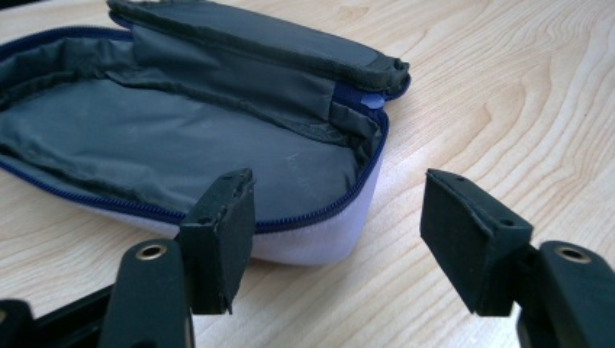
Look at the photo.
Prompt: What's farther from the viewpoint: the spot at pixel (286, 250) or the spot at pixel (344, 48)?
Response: The spot at pixel (344, 48).

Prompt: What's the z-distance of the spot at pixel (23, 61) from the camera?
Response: 20.3 cm.

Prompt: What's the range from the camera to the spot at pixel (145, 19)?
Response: 21.4 cm.

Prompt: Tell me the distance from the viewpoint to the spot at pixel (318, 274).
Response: 15.8 cm.

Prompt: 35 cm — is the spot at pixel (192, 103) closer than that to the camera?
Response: Yes.

